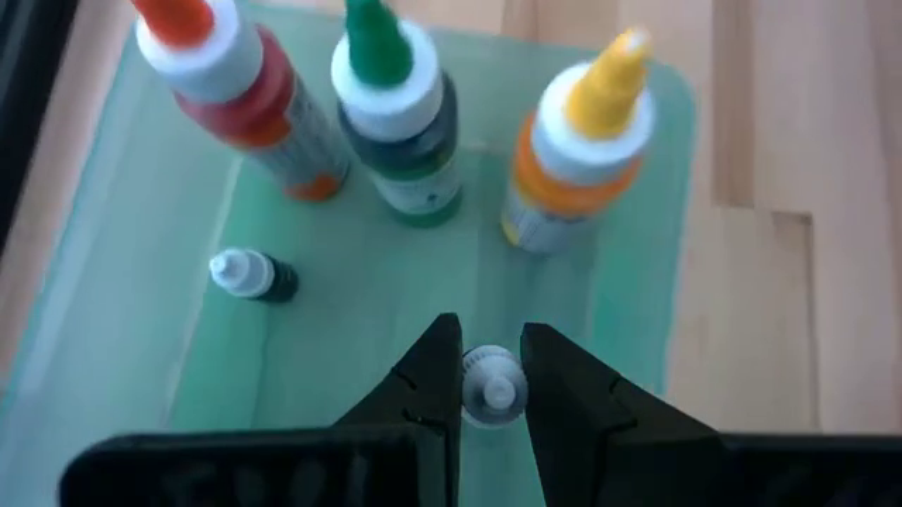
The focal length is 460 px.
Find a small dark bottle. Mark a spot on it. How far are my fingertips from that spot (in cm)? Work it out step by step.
Where the fingertips would meet: at (497, 337), depth ≈ 11.0 cm
Small dark bottle: at (255, 276), depth ≈ 16.5 cm
Forward = object depth - fingertip depth = 16.5 - 11.0 = 5.5 cm
Right of the fingertips ≈ -8.2 cm
Down from the fingertips ≈ -1.2 cm
Straight-line distance = √(forward² + right² + down²) = √(5.5² + (-8.2)² + (-1.2)²) = 9.9 cm
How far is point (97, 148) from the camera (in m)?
0.214
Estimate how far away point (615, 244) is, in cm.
19.6
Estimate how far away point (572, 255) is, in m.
0.196
